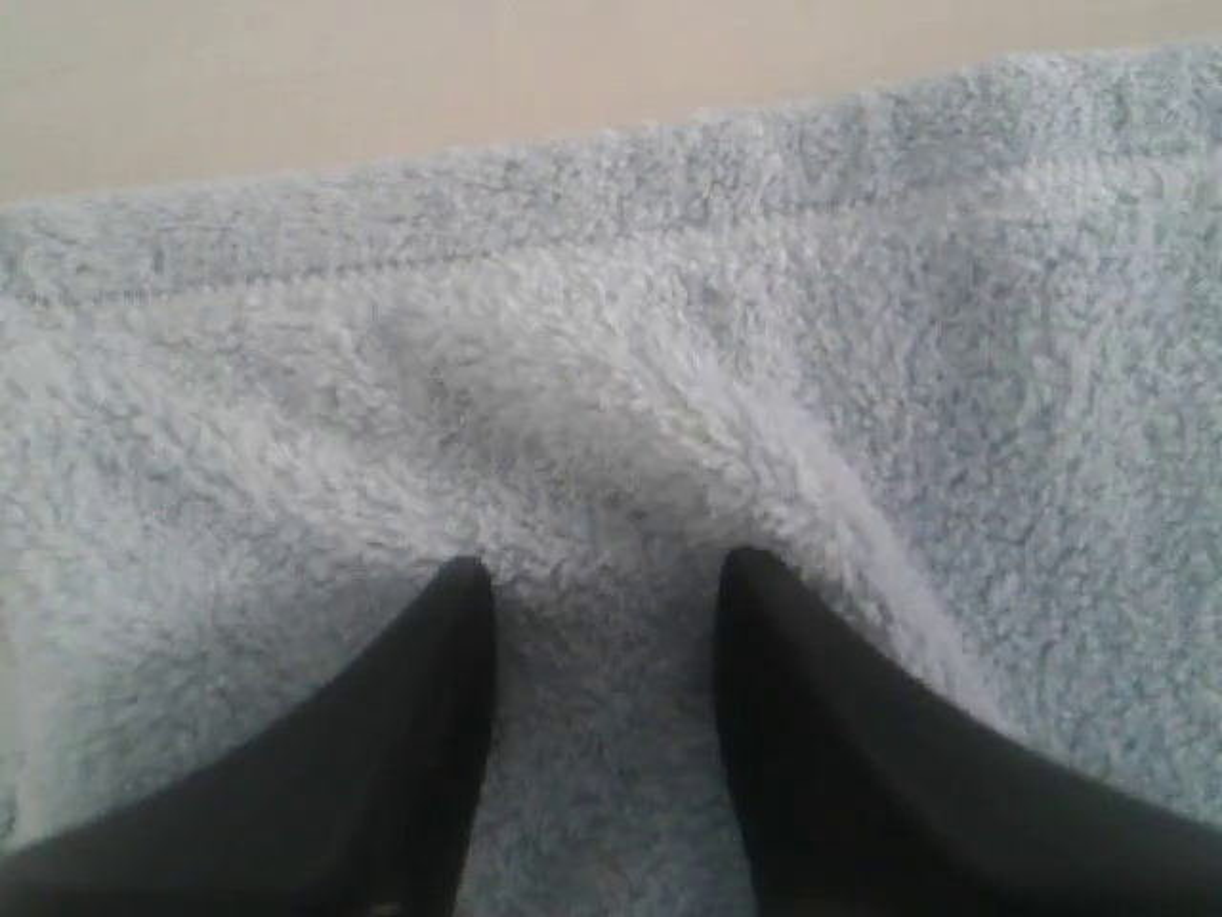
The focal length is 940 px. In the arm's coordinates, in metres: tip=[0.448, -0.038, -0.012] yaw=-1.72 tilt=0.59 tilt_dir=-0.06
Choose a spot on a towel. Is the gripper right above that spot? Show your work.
Towel: at (888, 339)
Going straight down, the gripper lands at: (620, 666)
Offset right in the image ≈ 0.036 m
Offset up in the image ≈ 0.043 m
Image right, in the arm's axes = (cos(yaw), sin(yaw)) = (cos(-1.72), sin(-1.72)) = (-0.149, -0.989)
Image up, in the arm's axes = (-sin(yaw), cos(yaw)) = (0.989, -0.149)
Move = offset right × image right + offset up × image up = 0.036 × (-0.149, -0.989) + 0.043 × (0.989, -0.149) = (0.037, -0.042) m
New position = tip + move = (0.448, -0.038) + (0.037, -0.042) = (0.485, -0.080) m
Length of the move = √(0.037² + (-0.042)²) = 0.056 m
Lined up (within 0.02 m)? 0.056 ≥ 0.02, so no
